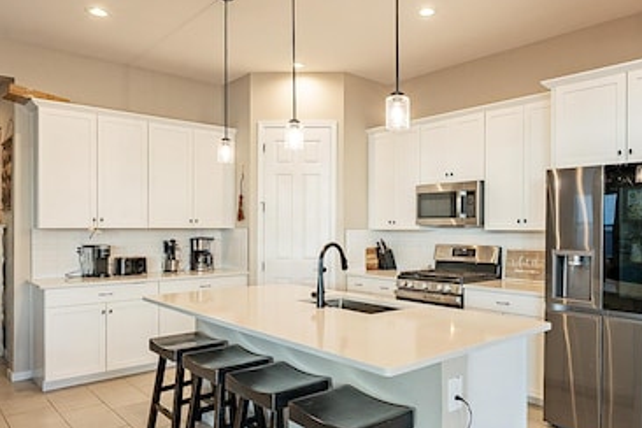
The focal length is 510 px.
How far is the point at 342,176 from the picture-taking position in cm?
521

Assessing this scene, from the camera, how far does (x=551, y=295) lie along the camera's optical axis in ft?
10.7

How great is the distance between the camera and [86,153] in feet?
16.0

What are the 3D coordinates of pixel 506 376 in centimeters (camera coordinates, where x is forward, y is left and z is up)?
(236, -91, -79)

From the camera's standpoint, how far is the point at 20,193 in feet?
16.2

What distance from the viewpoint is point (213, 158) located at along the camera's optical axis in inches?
221

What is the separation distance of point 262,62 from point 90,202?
2.06 metres

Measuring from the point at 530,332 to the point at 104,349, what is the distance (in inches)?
151

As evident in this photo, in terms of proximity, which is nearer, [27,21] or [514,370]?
[514,370]

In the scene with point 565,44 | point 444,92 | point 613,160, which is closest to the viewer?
point 613,160

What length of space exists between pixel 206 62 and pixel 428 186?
2513mm

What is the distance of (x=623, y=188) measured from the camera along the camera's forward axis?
9.58ft

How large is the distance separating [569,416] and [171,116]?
475cm

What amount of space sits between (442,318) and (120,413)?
269 centimetres

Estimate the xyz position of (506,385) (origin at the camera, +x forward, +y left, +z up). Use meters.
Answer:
(2.35, -0.91, -0.84)

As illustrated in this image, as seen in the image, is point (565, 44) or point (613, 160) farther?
point (565, 44)

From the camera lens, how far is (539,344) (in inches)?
140

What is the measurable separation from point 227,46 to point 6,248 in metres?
2.99

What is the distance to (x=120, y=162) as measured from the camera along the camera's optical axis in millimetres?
5061

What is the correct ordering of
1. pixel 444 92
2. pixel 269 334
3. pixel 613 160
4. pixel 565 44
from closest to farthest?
pixel 269 334 < pixel 613 160 < pixel 565 44 < pixel 444 92

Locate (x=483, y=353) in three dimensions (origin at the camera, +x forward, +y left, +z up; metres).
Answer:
(2.23, -0.75, -0.64)

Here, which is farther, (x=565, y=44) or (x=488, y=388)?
(x=565, y=44)

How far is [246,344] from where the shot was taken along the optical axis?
11.0ft
